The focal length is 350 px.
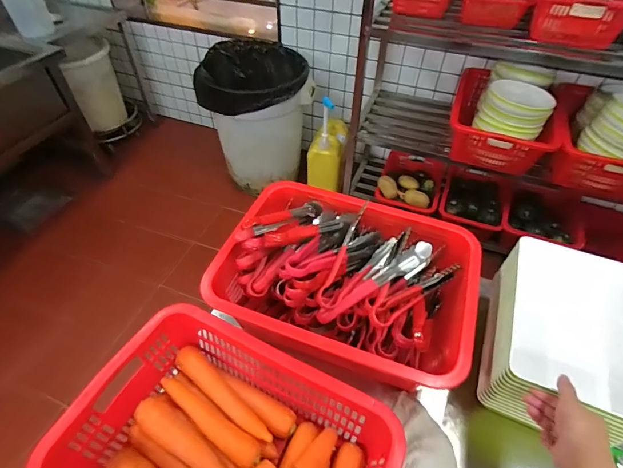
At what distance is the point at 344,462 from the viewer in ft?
1.886

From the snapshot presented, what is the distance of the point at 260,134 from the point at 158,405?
1488 mm

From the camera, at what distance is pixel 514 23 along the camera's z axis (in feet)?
4.107

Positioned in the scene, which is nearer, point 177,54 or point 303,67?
point 303,67

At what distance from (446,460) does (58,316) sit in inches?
74.18

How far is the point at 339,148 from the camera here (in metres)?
1.836

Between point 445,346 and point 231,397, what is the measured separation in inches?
15.35

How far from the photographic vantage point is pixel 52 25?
5.929 feet

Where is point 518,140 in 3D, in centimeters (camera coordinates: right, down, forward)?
(76.0, -34.3, 129.9)

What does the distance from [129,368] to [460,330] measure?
558 millimetres

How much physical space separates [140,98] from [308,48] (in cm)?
118.8

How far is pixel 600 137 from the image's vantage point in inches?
49.77

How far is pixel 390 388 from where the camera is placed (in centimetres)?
68.3

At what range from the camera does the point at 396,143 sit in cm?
201.1

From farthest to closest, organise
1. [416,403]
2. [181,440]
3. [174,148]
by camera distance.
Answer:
[174,148] → [416,403] → [181,440]

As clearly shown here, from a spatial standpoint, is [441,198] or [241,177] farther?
[241,177]

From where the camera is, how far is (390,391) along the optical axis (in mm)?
679

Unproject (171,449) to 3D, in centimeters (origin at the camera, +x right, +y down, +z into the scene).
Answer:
(-22.5, 34.6, 56.8)

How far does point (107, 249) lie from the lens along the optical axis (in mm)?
2066

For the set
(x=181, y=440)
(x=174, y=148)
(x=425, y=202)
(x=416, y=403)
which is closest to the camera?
(x=181, y=440)

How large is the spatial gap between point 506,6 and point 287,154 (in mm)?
1121

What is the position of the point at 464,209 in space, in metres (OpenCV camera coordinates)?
(0.732, -0.116, 1.694)

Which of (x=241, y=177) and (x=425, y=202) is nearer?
(x=425, y=202)
